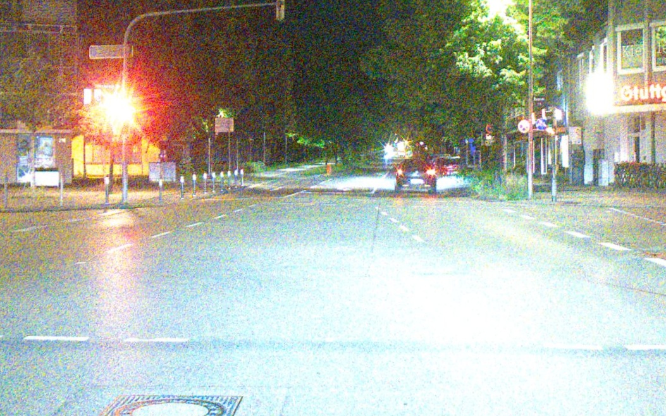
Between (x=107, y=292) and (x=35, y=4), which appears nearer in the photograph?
(x=107, y=292)

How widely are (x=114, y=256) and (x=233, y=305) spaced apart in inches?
202

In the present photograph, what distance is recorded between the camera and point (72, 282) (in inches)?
484

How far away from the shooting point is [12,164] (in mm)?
53222

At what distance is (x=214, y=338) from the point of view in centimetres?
855

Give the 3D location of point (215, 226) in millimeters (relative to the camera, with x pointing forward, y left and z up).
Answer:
(22197, 2525, -361)

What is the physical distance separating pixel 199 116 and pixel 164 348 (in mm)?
51528

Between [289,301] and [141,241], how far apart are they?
7947 mm

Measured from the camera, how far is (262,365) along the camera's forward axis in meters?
7.50

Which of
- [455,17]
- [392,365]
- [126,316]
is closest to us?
[392,365]

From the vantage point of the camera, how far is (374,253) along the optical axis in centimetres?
1607

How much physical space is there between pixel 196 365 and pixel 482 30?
3566cm

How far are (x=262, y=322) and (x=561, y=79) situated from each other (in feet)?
155

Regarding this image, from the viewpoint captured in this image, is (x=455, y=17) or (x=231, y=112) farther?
(x=231, y=112)

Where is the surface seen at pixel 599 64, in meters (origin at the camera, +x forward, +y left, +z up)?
(44.09, -11.72, 6.01)

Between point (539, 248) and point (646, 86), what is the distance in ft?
77.5

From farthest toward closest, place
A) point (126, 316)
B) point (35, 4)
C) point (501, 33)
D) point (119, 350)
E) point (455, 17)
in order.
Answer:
point (35, 4)
point (455, 17)
point (501, 33)
point (126, 316)
point (119, 350)

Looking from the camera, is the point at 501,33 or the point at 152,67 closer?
the point at 501,33

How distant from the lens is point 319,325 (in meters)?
9.31

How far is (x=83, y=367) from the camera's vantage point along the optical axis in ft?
24.5

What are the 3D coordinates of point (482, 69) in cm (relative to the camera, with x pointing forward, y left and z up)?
(3822, -565, 497)

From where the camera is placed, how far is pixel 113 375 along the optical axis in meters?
7.21

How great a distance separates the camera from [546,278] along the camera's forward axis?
12.8 m
